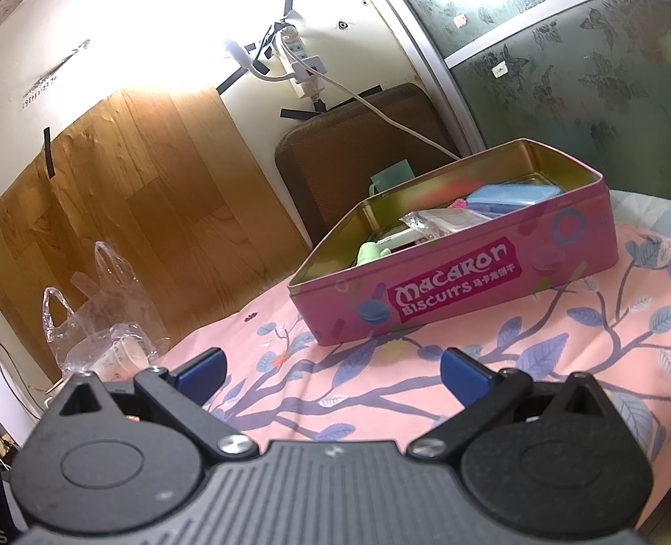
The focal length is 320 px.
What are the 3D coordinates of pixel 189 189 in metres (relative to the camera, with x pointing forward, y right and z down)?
(0.563, -0.278, -0.158)

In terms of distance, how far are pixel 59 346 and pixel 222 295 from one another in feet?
1.317

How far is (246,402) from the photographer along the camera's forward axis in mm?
282

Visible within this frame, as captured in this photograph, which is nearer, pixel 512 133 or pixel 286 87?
pixel 512 133

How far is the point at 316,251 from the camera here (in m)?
0.378

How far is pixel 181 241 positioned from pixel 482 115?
647mm

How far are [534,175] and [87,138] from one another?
2.733ft

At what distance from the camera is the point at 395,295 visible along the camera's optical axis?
0.263m

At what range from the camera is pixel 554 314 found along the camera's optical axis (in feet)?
0.626

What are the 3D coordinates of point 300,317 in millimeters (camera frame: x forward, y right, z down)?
(404, -44, 57)

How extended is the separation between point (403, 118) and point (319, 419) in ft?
1.962

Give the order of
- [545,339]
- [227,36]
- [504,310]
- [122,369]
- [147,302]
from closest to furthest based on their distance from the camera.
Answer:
[545,339], [504,310], [227,36], [122,369], [147,302]

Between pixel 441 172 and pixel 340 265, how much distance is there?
0.760 ft

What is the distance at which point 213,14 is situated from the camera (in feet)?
1.627

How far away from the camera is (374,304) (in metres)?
0.273

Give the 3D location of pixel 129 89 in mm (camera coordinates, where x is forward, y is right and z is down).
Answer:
(487, -420, -372)

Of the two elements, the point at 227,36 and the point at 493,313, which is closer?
the point at 493,313

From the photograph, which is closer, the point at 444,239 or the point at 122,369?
the point at 444,239

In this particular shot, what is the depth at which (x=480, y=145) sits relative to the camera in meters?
0.601

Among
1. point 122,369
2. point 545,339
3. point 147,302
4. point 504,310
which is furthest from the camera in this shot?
point 147,302

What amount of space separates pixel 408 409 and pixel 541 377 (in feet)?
0.286

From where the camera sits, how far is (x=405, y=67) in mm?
616

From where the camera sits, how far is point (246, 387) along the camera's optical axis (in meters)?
0.308
